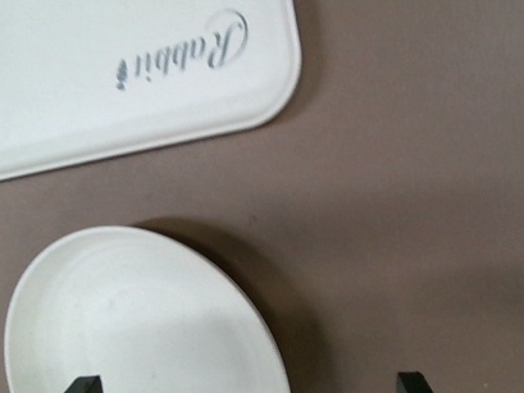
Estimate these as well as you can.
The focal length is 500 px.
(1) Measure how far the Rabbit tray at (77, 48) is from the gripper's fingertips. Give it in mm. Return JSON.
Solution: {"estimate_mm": 228}
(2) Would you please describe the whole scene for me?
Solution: A white tray with rounded corners enters from the top left, and a round white dish sits at the bottom left, both partly cut off by the edge of the photo. They rest on a plain brownish surface, with soft shadows beside them. Two dark tips, likely the gripper's fingers, poke in at the bottom edge.
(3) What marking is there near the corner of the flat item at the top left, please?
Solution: Upside-down grey decorative lettering
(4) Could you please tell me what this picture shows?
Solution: It shows part of a white tray with printed lettering and part of a round white dish on a plain brownish surface.
